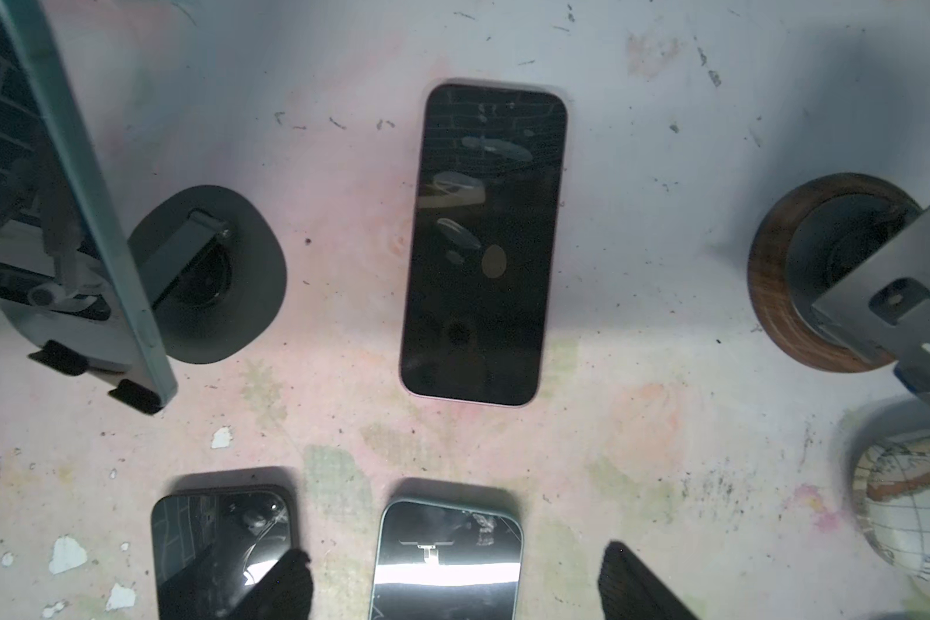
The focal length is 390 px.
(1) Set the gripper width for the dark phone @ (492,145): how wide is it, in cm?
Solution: Roughly 6.9 cm.
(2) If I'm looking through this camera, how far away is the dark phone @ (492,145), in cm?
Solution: Roughly 19.5 cm.
